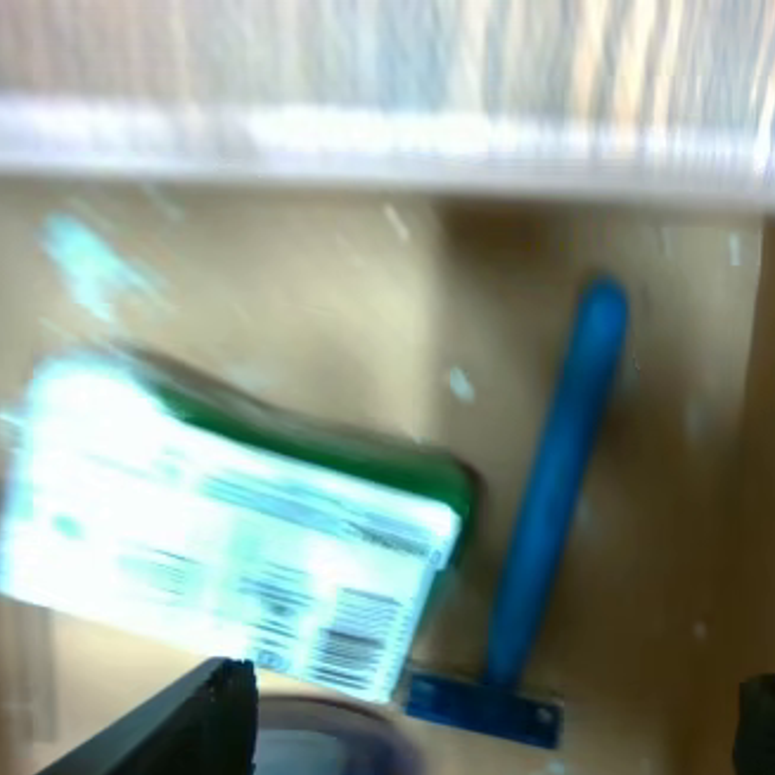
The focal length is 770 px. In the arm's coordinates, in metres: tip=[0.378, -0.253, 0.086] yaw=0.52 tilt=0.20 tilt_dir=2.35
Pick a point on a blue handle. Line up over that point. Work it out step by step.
Blue handle: at (591, 363)
Going straight down, the gripper lands at: (506, 473)
Offset right in the picture ≈ 0.018 m
Offset up in the picture ≈ 0.027 m
Picture right, in the arm's axes = (cos(yaw), sin(yaw)) = (cos(0.52), sin(0.52)) = (0.868, 0.497)
Picture up, in the arm's axes = (-sin(yaw), cos(yaw)) = (-0.497, 0.868)
Move = offset right · picture right + offset up · picture up = 0.018 · (0.868, 0.497) + 0.027 · (-0.497, 0.868) = (0.002, 0.032) m
Goal = tip + move = (0.378, -0.253) + (0.002, 0.032) = (0.380, -0.221) m
Distance to move = √(0.002² + 0.032²) = 0.032 m
Lined up already (within 0.02 m)? 0.032 ≥ 0.02, so no
